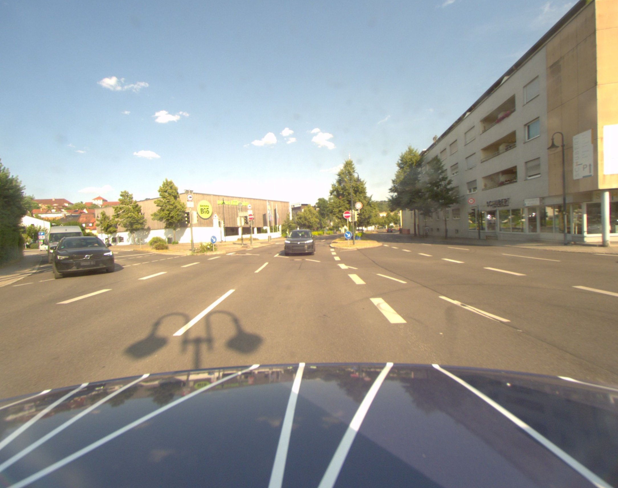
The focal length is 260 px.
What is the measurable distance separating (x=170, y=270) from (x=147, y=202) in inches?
1655

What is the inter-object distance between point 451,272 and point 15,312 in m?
12.3

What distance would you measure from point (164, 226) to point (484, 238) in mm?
46061

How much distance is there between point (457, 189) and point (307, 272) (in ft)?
97.2

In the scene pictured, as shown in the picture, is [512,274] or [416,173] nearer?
[512,274]

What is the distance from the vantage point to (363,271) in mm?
10081

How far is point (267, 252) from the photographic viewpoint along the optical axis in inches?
793

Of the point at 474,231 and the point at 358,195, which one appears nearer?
the point at 474,231

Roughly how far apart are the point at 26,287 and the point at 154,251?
45.3 feet

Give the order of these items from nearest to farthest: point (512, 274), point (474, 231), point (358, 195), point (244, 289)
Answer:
point (244, 289) < point (512, 274) < point (474, 231) < point (358, 195)

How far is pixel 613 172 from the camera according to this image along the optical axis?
13.7m

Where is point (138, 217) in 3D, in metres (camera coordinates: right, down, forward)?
(-29.16, -4.59, 43.24)

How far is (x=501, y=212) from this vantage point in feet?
77.2

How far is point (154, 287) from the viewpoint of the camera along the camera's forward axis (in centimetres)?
824

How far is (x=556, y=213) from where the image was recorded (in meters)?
18.0

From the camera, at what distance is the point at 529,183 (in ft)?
63.2

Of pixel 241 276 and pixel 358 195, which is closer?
pixel 241 276

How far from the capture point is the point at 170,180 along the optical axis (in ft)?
125

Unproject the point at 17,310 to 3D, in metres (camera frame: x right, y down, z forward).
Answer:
(-6.96, 1.58, 6.05)

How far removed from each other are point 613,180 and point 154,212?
5359 centimetres

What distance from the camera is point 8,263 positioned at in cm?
1661

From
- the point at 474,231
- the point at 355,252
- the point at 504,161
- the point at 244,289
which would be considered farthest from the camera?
the point at 474,231

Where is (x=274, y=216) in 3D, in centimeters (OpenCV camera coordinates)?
(-764, -592, 5561)
